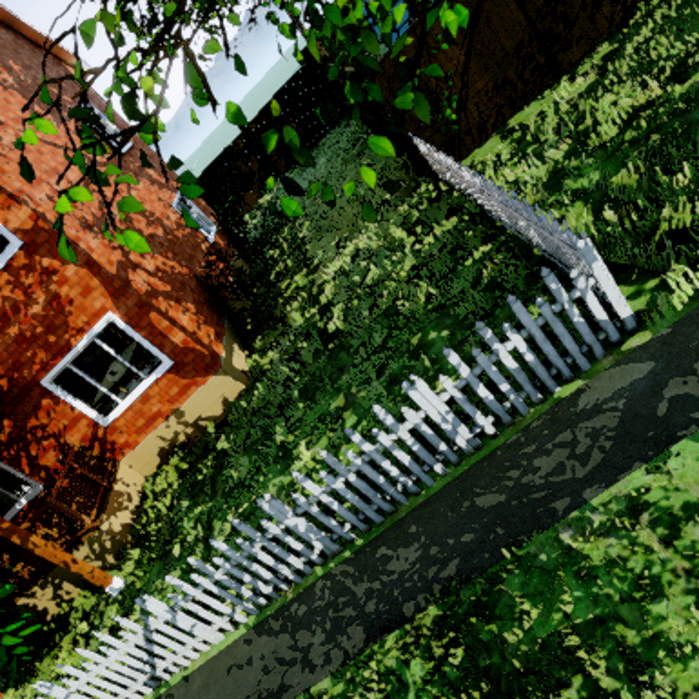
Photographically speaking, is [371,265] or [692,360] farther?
[371,265]

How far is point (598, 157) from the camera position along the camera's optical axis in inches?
327

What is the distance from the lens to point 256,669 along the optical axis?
6.05m

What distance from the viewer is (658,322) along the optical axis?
561cm

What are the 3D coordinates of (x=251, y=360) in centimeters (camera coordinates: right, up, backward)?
(-206, -31, -1241)

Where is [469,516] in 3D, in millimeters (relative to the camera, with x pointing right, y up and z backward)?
(1185, -1664, -5527)

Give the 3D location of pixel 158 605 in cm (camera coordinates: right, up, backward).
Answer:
(-223, -300, -645)

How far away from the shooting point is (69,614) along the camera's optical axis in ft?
34.0

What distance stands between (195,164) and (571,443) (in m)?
82.2

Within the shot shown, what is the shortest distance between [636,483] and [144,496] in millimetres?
9645

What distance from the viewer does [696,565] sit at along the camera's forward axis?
3.84 meters

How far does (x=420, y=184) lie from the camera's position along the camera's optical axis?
12.9m

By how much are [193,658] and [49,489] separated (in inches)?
257

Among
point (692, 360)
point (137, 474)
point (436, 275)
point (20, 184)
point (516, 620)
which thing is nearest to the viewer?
point (516, 620)

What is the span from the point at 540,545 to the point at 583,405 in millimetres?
1508

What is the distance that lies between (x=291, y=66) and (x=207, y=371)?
68656mm

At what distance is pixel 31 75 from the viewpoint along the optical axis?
47.5 feet

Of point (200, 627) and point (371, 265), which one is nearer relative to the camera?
point (200, 627)

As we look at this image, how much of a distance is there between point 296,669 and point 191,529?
4.18 meters

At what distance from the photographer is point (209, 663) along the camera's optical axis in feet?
22.0

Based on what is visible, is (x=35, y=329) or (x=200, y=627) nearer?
(x=200, y=627)

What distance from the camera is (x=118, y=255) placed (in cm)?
1119

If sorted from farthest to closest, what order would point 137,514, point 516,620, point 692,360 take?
point 137,514, point 692,360, point 516,620
